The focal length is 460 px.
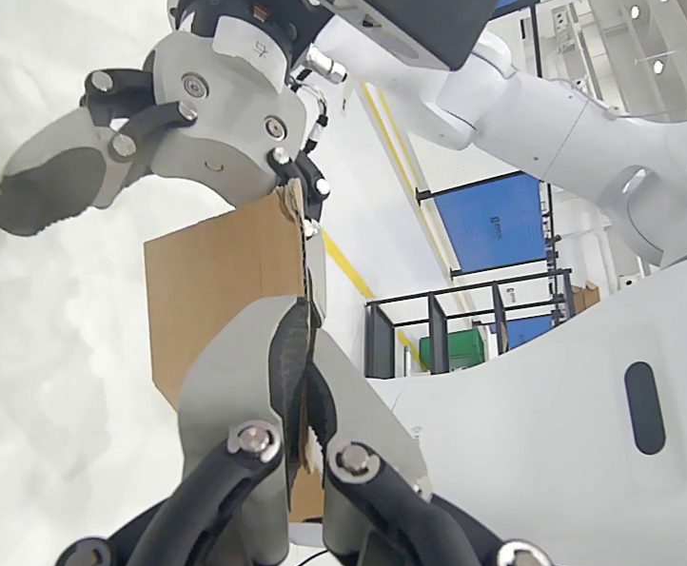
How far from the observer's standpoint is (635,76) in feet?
17.050

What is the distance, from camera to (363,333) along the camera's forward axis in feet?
8.387

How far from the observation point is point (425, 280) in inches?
159.07

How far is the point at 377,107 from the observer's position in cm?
357.2

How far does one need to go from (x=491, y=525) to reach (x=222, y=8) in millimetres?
472

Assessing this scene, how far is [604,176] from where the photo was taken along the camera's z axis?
0.501 m

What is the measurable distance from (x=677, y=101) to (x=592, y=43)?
1138mm

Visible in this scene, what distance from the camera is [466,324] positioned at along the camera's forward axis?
3301 millimetres

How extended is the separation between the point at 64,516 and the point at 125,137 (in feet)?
0.948

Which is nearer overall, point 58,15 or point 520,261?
point 58,15

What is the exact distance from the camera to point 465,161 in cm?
398.0

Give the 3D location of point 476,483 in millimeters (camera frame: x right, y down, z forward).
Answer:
(134, 200, 443)

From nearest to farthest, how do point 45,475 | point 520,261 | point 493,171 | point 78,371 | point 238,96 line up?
1. point 238,96
2. point 45,475
3. point 78,371
4. point 493,171
5. point 520,261

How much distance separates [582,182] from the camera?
51.1 cm

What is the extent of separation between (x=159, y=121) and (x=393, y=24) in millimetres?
90

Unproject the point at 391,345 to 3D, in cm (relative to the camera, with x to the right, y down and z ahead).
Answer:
(28.8, 37.9, 275.2)

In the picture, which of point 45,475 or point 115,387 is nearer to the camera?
point 45,475

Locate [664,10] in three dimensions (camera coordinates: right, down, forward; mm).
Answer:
(3179, -2693, 4826)

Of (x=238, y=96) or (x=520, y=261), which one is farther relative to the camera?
(x=520, y=261)

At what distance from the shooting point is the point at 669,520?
0.304 metres

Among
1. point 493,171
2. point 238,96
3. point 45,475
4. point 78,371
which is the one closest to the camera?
point 238,96

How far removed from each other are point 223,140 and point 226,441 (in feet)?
0.461

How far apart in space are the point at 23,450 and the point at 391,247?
3090 millimetres
